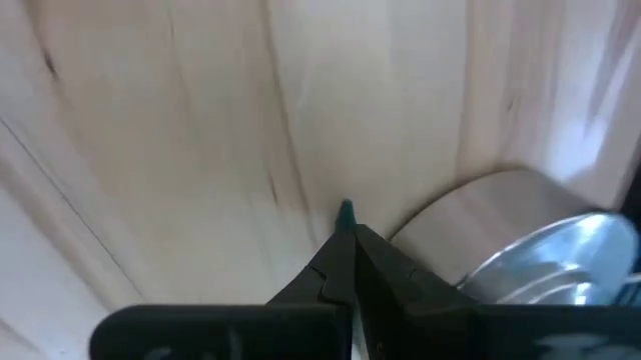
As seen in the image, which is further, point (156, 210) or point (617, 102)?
point (617, 102)

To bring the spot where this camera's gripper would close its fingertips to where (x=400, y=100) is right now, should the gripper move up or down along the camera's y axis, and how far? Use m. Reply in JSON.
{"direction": "up", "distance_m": 0.046}

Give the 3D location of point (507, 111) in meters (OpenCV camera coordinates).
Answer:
(0.072, -0.028, 0.125)

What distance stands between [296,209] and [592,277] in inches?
5.15

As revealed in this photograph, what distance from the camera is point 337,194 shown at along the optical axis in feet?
0.38

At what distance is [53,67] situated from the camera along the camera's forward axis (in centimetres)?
7.3

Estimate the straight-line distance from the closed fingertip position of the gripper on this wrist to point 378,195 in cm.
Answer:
2.2

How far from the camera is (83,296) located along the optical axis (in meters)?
0.10

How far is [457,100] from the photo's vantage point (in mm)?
115

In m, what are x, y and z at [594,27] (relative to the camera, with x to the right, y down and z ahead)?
(0.102, -0.058, 0.121)

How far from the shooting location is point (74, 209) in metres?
0.09

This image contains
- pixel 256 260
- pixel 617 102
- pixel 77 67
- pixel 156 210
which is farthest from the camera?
pixel 617 102

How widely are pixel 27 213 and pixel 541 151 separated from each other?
7.34 inches

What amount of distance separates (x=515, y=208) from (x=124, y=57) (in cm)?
13.7

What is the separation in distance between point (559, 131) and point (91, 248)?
0.18 meters

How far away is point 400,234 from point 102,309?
0.11 metres

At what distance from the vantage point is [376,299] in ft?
0.25

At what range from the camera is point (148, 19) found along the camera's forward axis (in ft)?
0.24

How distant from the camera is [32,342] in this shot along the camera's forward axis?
103 mm

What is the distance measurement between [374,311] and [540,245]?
82mm

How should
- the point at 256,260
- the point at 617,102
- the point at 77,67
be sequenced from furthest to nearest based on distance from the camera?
1. the point at 617,102
2. the point at 256,260
3. the point at 77,67

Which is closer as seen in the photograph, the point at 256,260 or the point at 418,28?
the point at 418,28

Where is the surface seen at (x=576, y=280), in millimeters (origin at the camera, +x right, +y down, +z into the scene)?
(102, 39, 129)

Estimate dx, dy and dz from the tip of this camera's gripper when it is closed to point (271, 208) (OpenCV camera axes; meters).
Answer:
(-0.027, -0.010, 0.001)

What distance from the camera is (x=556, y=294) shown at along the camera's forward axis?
0.406 ft

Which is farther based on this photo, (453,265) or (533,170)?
(533,170)

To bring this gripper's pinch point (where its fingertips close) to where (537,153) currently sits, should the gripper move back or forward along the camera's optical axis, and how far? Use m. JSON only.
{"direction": "forward", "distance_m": 0.034}
